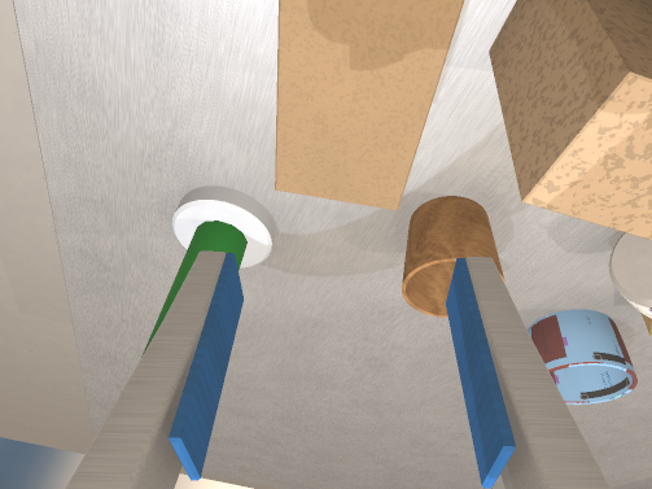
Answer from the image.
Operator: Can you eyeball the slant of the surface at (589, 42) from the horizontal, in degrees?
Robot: 90
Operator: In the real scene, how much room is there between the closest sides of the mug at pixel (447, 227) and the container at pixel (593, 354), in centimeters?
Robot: 10.0
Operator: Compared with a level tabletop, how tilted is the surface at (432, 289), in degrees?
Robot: 86
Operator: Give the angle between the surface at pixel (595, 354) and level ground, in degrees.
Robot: 89
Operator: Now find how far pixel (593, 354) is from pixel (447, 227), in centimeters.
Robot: 21.3
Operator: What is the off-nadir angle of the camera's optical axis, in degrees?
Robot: 49
